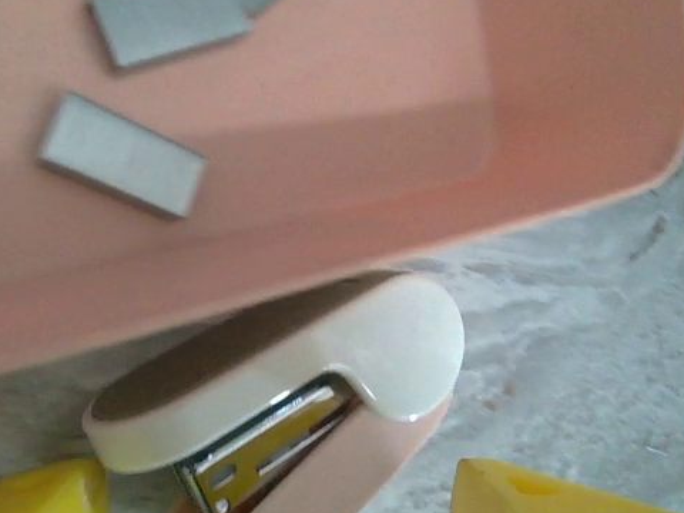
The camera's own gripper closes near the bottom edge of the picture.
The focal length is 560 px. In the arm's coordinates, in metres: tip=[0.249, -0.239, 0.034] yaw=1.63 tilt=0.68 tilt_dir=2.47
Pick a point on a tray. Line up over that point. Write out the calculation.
Tray: pixel (643, 123)
Where the gripper would land: (279, 490)
Gap right in the picture ~ 0.074 m
Gap up in the picture ~ 0.067 m
Picture right, in the arm's axes = (cos(yaw), sin(yaw)) = (cos(1.63), sin(1.63)) = (-0.059, 0.998)
Picture up, in the arm's axes = (-sin(yaw), cos(yaw)) = (-0.998, -0.059)
Move = gap right * picture right + gap up * picture up = 0.074 * (-0.059, 0.998) + 0.067 * (-0.998, -0.059) = (-0.071, 0.070) m
Goal = tip + move = (0.249, -0.239) + (-0.071, 0.070) = (0.178, -0.169) m
Length of the move = sqrt((-0.071)**2 + 0.070**2) = 0.100 m
Lined up already (within 0.02 m)? 0.100 >= 0.02, so no
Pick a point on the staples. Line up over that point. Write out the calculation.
Staples: pixel (124, 153)
Where the gripper would land: (279, 490)
Gap right in the picture ~ -0.023 m
Gap up in the picture ~ 0.056 m
Picture right, in the arm's axes = (cos(yaw), sin(yaw)) = (cos(1.63), sin(1.63)) = (-0.059, 0.998)
Picture up, in the arm's axes = (-sin(yaw), cos(yaw)) = (-0.998, -0.059)
Move = gap right * picture right + gap up * picture up = -0.023 * (-0.059, 0.998) + 0.056 * (-0.998, -0.059) = (-0.055, -0.026) m
Goal = tip + move = (0.249, -0.239) + (-0.055, -0.026) = (0.194, -0.265) m
Length of the move = sqrt((-0.055)**2 + (-0.026)**2) = 0.061 m
Lined up already (within 0.02 m)? 0.061 >= 0.02, so no
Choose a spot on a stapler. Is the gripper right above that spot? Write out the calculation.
Stapler: pixel (294, 406)
Where the gripper would land: (279, 490)
Gap right in the picture ~ 0.002 m
Gap up in the picture ~ 0.014 m
Picture right, in the arm's axes = (cos(yaw), sin(yaw)) = (cos(1.63), sin(1.63)) = (-0.059, 0.998)
Picture up, in the arm's axes = (-sin(yaw), cos(yaw)) = (-0.998, -0.059)
Move = gap right * picture right + gap up * picture up = 0.002 * (-0.059, 0.998) + 0.014 * (-0.998, -0.059) = (-0.014, 0.001) m
Goal = tip + move = (0.249, -0.239) + (-0.014, 0.001) = (0.235, -0.238) m
Length of the move = sqrt((-0.014)**2 + 0.001**2) = 0.014 m
Lined up (within 0.02 m)? 0.014 < 0.02, so yes
